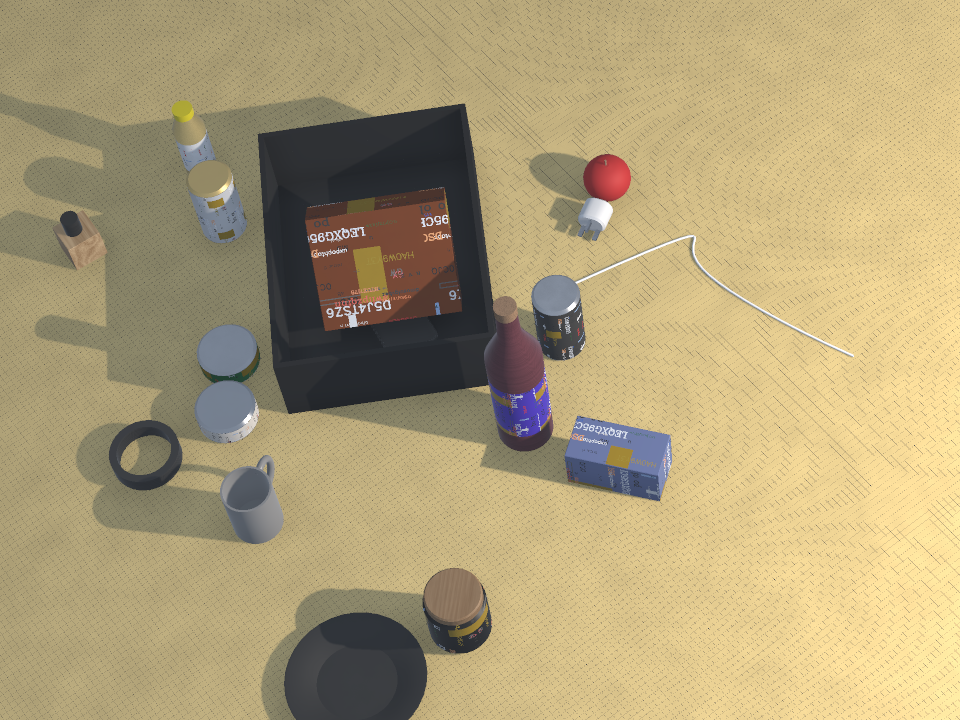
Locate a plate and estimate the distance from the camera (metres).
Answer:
[356, 670], 2.982 metres

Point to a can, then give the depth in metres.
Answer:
[226, 411], 3.174 metres

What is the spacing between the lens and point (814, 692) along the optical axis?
2.90 metres

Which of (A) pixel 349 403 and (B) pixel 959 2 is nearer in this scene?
(A) pixel 349 403

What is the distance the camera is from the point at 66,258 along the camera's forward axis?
3384 mm

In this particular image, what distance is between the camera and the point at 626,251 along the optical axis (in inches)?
129.46

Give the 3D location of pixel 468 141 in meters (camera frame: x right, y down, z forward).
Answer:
(-0.016, -0.308, 3.270)

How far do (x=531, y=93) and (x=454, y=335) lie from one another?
438 millimetres

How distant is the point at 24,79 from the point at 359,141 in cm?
58.9

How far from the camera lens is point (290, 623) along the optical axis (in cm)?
303.2

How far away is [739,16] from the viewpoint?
3494 millimetres

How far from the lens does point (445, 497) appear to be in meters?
3.11

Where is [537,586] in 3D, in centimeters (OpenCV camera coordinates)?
(7.5, 29.5, 302.3)

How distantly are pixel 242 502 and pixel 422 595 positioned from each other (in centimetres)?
28.5

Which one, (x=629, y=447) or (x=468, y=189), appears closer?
(x=629, y=447)

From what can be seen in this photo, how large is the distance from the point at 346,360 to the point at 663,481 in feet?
1.48

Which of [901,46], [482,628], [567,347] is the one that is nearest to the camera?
[482,628]

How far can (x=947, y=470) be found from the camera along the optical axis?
120.10 inches

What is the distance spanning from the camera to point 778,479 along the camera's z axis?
3.07m
